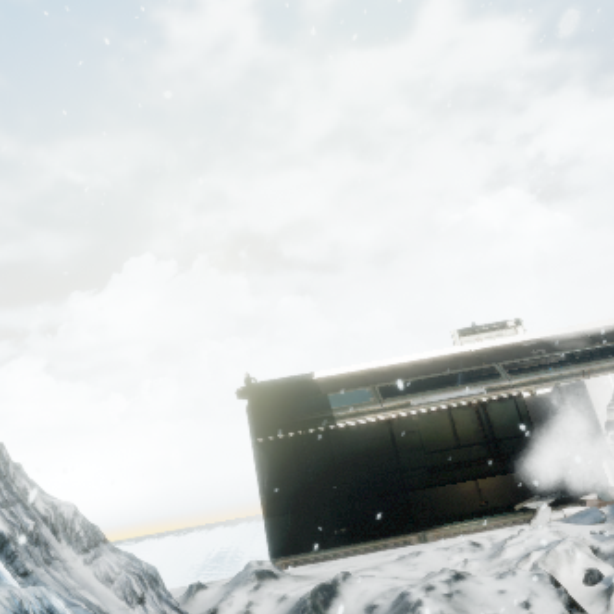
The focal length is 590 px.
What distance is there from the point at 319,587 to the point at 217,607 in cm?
190

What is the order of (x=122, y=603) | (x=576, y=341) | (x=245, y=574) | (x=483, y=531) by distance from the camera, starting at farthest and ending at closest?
(x=576, y=341)
(x=483, y=531)
(x=245, y=574)
(x=122, y=603)

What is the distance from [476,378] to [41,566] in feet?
54.2

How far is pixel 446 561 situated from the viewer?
12.8 metres

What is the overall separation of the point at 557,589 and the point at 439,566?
9.37 ft

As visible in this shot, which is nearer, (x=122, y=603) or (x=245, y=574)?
(x=122, y=603)

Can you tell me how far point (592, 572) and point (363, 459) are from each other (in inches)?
245

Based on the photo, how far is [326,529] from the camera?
15682 millimetres

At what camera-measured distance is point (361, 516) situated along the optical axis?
15793mm

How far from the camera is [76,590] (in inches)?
384

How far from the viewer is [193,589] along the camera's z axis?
41.5ft

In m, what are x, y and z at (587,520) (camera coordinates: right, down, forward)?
(6.03, 4.53, 14.47)

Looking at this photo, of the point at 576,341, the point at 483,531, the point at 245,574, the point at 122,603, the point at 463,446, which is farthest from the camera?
the point at 576,341

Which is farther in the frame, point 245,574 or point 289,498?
point 289,498

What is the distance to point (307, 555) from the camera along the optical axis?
1492 cm

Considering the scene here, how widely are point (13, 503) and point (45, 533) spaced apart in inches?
32.3

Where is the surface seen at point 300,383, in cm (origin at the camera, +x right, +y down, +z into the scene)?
(-32, 229, 1924)

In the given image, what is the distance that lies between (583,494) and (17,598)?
1365 cm

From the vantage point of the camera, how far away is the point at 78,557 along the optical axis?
34.6ft

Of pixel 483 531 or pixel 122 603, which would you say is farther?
pixel 483 531

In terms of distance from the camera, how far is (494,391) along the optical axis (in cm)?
1706

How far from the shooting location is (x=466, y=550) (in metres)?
13.3

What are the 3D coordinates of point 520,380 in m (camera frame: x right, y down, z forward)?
(5.75, 1.85, 17.35)
